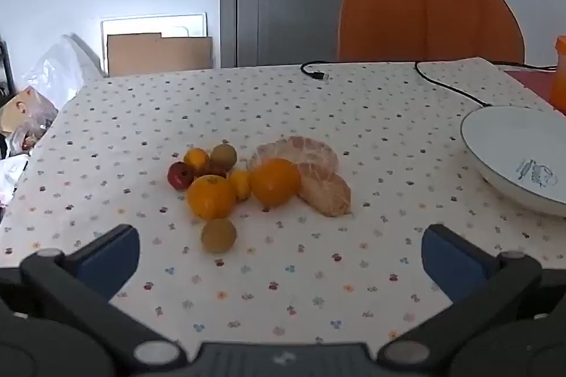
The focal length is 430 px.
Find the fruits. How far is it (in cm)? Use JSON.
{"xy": [253, 183], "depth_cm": 35.7}
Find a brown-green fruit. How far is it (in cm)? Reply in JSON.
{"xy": [219, 235], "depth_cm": 31.0}
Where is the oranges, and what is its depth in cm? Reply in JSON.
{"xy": [211, 197], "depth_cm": 33.6}
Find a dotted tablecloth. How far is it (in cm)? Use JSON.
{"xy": [345, 116], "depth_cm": 52.4}
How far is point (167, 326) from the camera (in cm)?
25.1
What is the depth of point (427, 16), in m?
0.927
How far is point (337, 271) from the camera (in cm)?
30.1
